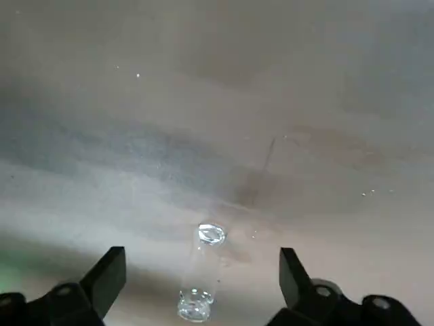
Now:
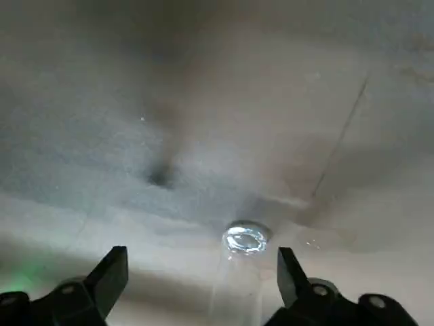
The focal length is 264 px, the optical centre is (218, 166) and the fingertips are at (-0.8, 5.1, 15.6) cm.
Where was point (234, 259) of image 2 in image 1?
[202, 249]
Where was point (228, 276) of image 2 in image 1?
[197, 264]
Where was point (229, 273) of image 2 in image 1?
[198, 261]
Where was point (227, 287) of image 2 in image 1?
[197, 274]
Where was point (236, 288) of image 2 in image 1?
[204, 275]
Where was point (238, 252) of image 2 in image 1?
[205, 243]
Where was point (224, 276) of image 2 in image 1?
[194, 264]
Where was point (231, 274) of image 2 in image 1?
[199, 262]
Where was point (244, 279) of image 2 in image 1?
[209, 266]
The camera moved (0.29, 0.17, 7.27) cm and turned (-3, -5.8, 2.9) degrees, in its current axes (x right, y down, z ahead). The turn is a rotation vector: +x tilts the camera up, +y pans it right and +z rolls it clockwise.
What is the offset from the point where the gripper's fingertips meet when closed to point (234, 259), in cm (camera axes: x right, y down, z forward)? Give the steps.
Match in image 1: (202, 249)
Lens distortion: small
With the camera's turn undone = (202, 249) rotated by (3, 5.8, -2.9) degrees = (233, 234)
Parallax in y = 234 - 259 = -25 px
Pixels from centre = 234 - 166 = 68 px
Depth = (focal length * move down - pixels from centre * move ahead) / parallax = (264 * 0.17 - 68 * 7.27) / (-25) = (44.88 - 494.36) / (-25) = -449.48 / (-25) = 18.0 cm
Right of the camera = (x - centre x) * depth / focal length = (234 - 218) * 18.0 / 264 = 1.1 cm
Down from the camera = (y - centre y) * depth / focal length = (259 - 166) * 18.0 / 264 = 6.3 cm
Offset = (right, down, depth) - fingertips = (1.1, 6.3, 18.0) - (-0.8, 5.1, 15.6) = (1.9, 1.2, 2.4) cm
If I closed now, would that point be between the fingertips? no
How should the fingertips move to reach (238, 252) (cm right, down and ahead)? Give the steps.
Match in image 1: (205, 243)
Lens distortion: small
With the camera's turn undone = (205, 243) rotated by (3, 5.8, -2.9) degrees = (235, 228)
Parallax in y = 228 - 252 = -24 px
Pixels from centre = 228 - 166 = 62 px
Depth = (focal length * move down - pixels from centre * move ahead) / parallax = (264 * 0.17 - 62 * 7.27) / (-24) = (44.88 - 450.74) / (-24) = -405.86 / (-24) = 16.9 cm
Right of the camera = (x - centre x) * depth / focal length = (238 - 218) * 16.9 / 264 = 1.3 cm
Down from the camera = (y - centre y) * depth / focal length = (252 - 166) * 16.9 / 264 = 5.5 cm
Offset = (right, down, depth) - fingertips = (1.3, 5.5, 16.9) - (-0.8, 5.1, 15.6) = (2.1, 0.4, 1.3) cm
If I closed now, would that point be between the fingertips? maybe
